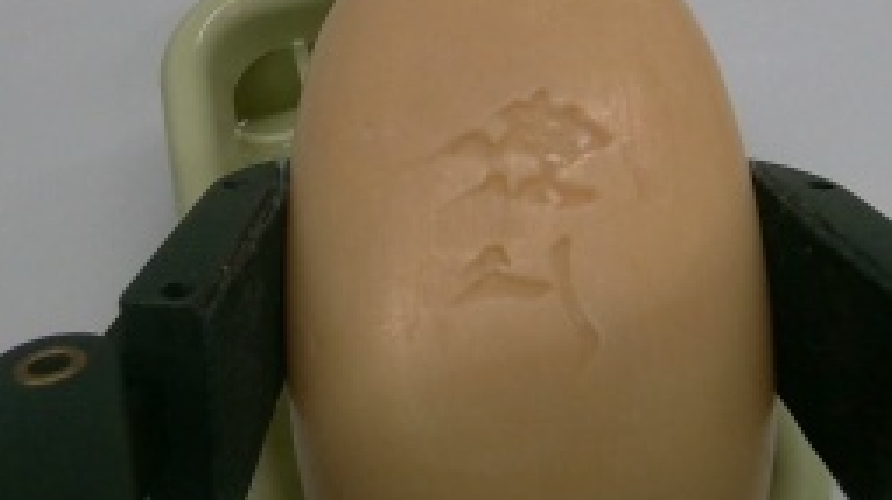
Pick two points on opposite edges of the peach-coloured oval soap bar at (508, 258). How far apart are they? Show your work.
True span ≈ 5.1 cm
Opposite edges: (292, 258), (757, 258)
Span in pixels = 757 - 292 = 465 px
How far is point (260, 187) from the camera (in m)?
0.090
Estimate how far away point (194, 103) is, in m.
0.134
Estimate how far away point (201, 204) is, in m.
0.085
